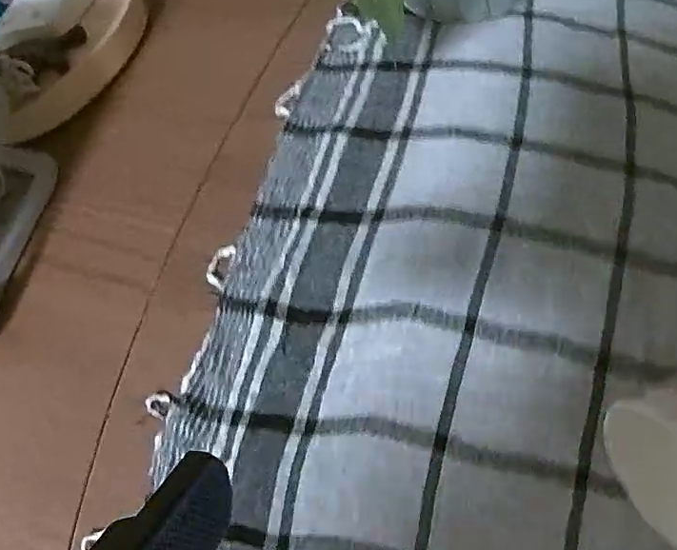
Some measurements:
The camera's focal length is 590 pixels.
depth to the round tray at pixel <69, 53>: 39.1 cm
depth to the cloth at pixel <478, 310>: 25.6 cm
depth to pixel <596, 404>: 22.5 cm
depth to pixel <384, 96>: 32.7 cm
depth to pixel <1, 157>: 40.0 cm
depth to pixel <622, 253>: 25.1 cm
